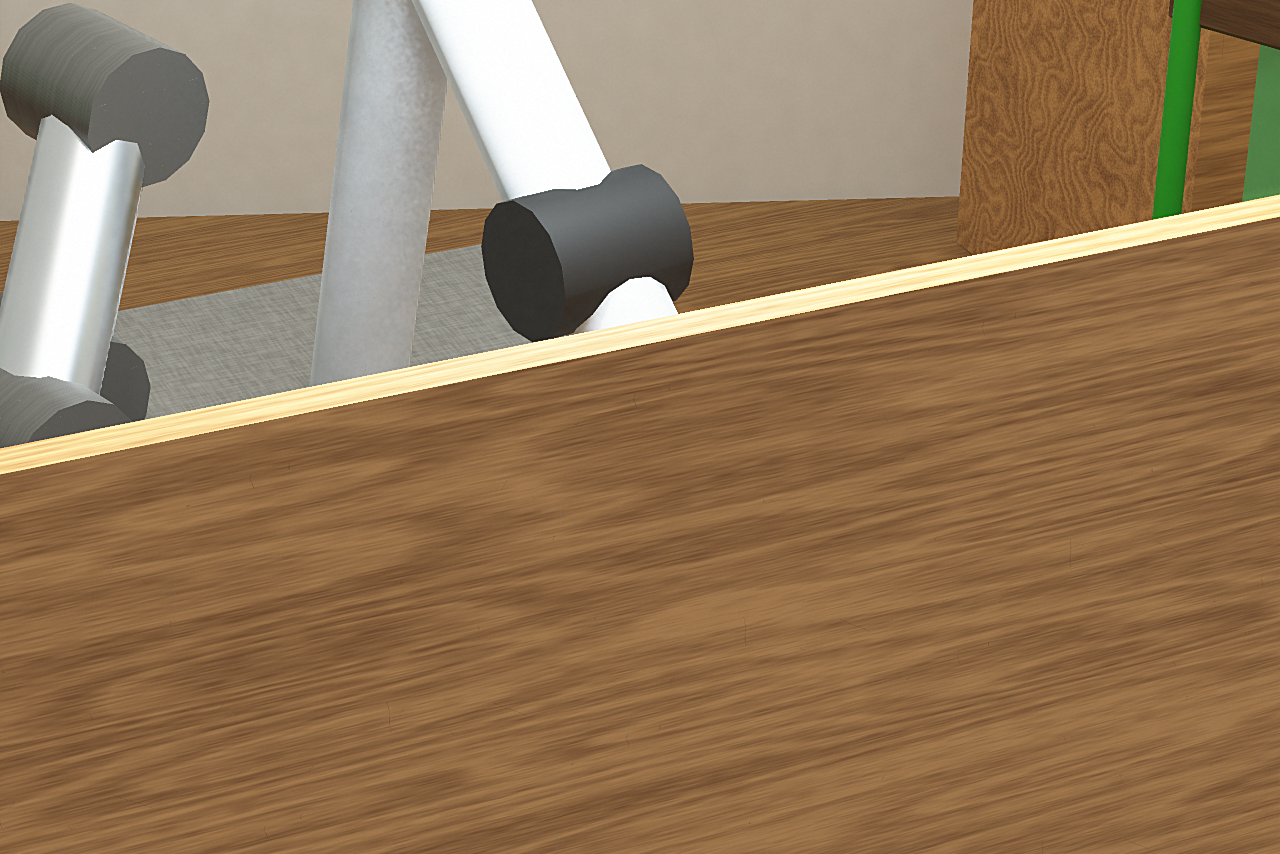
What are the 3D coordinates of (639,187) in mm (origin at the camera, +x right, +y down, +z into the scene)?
(0, -133, 1864)

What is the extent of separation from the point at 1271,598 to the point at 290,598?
0.517 m

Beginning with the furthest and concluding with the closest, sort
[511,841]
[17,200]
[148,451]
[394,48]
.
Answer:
[17,200] > [394,48] > [511,841] > [148,451]

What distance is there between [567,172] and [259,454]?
0.555 m

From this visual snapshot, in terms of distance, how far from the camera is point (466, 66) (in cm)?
188.9

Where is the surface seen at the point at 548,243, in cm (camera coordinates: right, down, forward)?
(-5.0, -9.9, 182.4)

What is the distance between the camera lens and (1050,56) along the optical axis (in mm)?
4092

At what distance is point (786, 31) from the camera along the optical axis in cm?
438.9

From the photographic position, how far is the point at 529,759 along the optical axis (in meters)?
1.469

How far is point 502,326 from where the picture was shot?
102.01 inches

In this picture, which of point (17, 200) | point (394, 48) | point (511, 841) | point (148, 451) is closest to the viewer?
point (148, 451)

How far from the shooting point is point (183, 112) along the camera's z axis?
6.753ft

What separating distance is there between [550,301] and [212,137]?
260.4 centimetres

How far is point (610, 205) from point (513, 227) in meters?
0.055

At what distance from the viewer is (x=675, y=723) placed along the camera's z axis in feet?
4.910

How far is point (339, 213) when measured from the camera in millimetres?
2070

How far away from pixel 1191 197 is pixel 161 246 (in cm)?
133.7

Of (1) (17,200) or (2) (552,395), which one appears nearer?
(2) (552,395)

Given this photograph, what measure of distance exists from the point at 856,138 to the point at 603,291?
2.666 meters

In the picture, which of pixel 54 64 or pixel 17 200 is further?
pixel 17 200

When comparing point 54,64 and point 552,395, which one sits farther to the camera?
point 54,64

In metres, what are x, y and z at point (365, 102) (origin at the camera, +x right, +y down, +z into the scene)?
(-0.164, -0.194, 2.011)

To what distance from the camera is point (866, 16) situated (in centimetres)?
439.1
